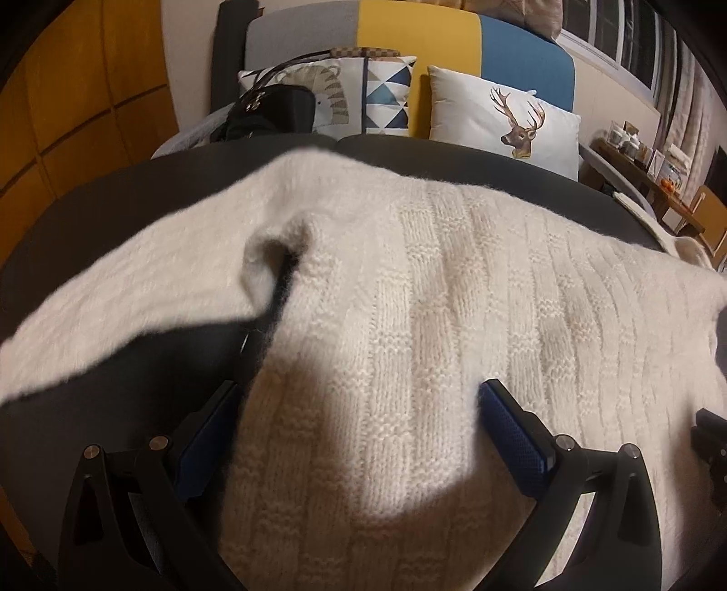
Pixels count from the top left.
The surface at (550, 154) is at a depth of 59.3 cm.
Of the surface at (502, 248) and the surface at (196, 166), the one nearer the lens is the surface at (502, 248).
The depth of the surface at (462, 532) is 7.3 cm.
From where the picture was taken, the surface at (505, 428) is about 8.5 cm away.
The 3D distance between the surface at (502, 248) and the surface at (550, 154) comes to 75.8 cm.
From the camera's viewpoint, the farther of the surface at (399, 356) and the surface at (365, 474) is the surface at (399, 356).
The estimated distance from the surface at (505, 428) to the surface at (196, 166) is 44.6 cm.
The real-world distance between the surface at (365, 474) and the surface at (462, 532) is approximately 4.6 cm.
